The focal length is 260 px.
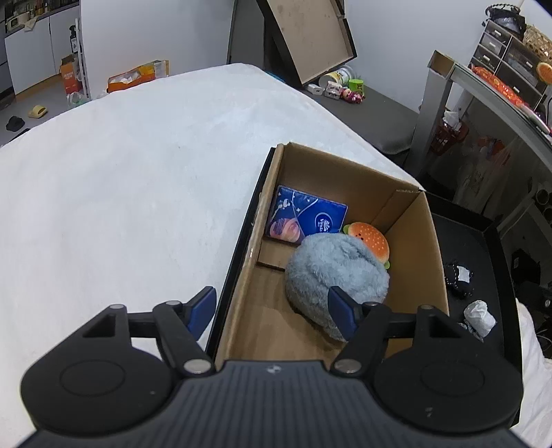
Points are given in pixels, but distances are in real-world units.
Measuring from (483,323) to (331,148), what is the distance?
35.2cm

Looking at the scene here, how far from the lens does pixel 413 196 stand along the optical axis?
0.229 m

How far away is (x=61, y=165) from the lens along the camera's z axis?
0.969 ft

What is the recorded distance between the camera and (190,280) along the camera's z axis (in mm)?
233

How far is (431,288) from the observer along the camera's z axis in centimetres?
17.6

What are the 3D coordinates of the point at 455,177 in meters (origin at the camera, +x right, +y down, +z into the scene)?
(0.613, -0.177, 0.690)

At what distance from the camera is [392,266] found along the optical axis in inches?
9.66

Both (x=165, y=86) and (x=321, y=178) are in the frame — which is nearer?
(x=321, y=178)

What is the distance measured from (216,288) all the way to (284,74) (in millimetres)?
600

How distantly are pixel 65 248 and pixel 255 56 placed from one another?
1.450m

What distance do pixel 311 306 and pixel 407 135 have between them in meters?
0.586

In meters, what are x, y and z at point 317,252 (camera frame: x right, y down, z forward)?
(0.034, 0.016, 0.192)

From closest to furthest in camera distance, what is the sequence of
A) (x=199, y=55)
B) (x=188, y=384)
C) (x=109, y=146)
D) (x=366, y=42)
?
(x=188, y=384) → (x=109, y=146) → (x=366, y=42) → (x=199, y=55)

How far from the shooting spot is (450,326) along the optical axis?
71 mm

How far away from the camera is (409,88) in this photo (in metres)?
0.703

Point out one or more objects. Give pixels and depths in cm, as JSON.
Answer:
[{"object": "grey plush", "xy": [336, 267], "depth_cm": 18.3}, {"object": "blue tissue pack", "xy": [305, 215], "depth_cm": 24.4}, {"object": "cardboard box", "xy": [411, 220], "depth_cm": 23.1}, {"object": "burger toy", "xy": [371, 237], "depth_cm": 24.6}]

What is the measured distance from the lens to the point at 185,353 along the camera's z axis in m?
0.063

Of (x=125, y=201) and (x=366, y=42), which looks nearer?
(x=125, y=201)
